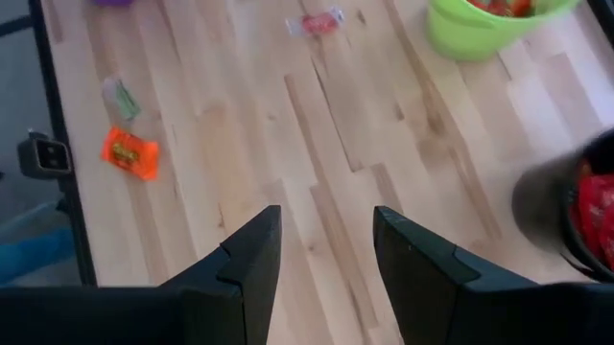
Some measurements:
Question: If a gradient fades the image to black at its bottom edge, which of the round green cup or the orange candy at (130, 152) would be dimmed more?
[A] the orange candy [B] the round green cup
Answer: A

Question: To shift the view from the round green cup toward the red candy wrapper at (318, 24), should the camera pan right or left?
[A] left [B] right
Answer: A

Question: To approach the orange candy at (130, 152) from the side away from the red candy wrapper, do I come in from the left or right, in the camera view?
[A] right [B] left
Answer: B

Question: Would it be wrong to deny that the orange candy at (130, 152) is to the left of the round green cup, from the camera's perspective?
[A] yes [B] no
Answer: A

